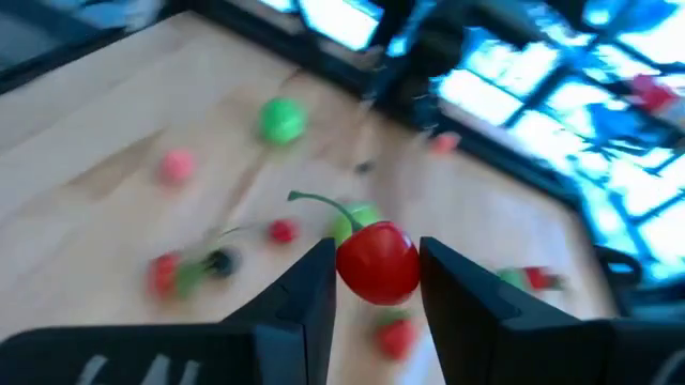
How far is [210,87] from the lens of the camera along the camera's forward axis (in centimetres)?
41.3

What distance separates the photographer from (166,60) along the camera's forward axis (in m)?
0.41

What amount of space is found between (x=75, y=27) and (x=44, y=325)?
1.108 ft

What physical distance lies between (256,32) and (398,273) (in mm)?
510

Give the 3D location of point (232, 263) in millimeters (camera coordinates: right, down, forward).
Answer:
(-89, 53, 270)

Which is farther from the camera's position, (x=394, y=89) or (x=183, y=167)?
(x=394, y=89)

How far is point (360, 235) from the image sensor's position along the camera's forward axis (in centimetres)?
10.3

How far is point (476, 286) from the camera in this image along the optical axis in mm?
74

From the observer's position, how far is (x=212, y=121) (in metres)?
0.38

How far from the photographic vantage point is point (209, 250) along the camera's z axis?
0.28m

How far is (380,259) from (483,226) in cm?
39.8

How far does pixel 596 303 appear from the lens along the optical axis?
1.483 ft

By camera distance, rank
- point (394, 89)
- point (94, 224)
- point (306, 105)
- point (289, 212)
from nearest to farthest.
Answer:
point (94, 224), point (289, 212), point (306, 105), point (394, 89)

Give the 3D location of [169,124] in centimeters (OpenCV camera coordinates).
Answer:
(-17.9, -7.1, 35.0)

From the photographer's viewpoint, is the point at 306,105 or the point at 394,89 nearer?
the point at 306,105

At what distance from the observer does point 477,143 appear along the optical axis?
1.885 ft

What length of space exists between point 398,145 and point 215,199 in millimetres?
275

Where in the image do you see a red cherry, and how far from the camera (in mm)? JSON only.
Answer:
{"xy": [377, 265], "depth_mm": 98}
